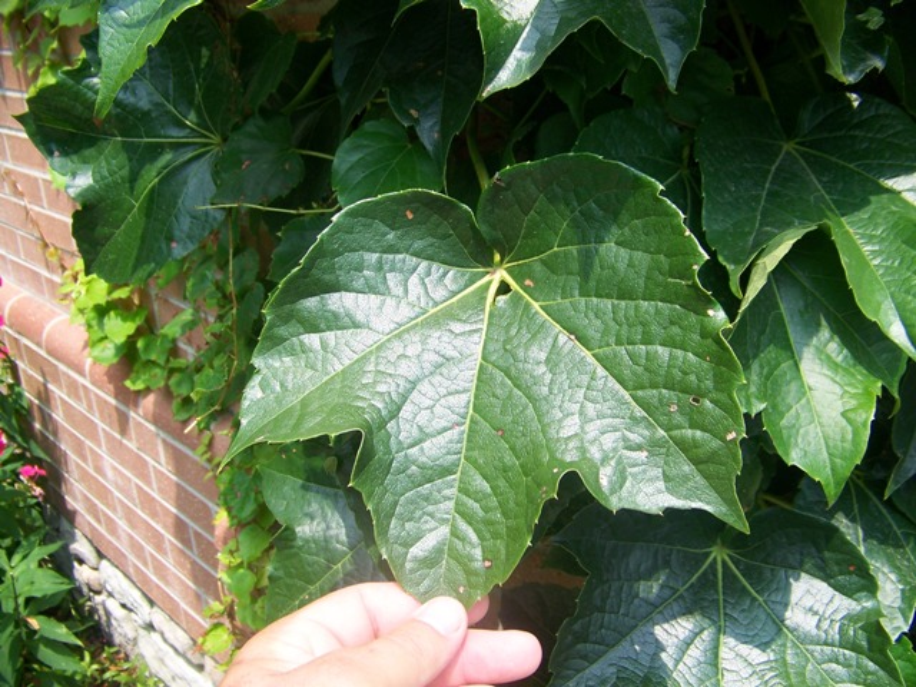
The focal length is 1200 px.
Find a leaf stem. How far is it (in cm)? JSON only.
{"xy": [475, 153], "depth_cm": 54.0}
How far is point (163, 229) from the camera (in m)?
0.59
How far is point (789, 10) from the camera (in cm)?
50.1
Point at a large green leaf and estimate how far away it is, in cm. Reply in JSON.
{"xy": [504, 365], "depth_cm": 46.0}
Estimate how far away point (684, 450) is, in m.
0.43
